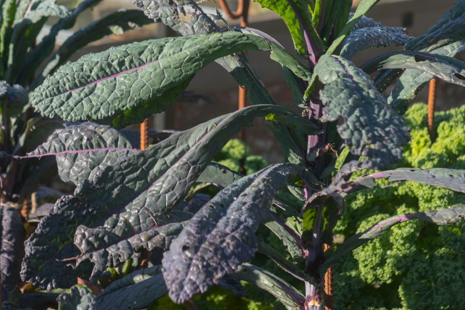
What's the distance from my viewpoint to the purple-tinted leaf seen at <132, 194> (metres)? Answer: 1.585 metres or so.
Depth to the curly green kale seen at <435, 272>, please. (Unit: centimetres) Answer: Roughly 190.2 centimetres from the viewpoint.
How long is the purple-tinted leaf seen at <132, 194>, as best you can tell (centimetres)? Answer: It's about 34.0 centimetres long.
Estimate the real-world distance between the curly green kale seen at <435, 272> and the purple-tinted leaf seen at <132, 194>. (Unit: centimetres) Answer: They're about 52.0 centimetres apart.
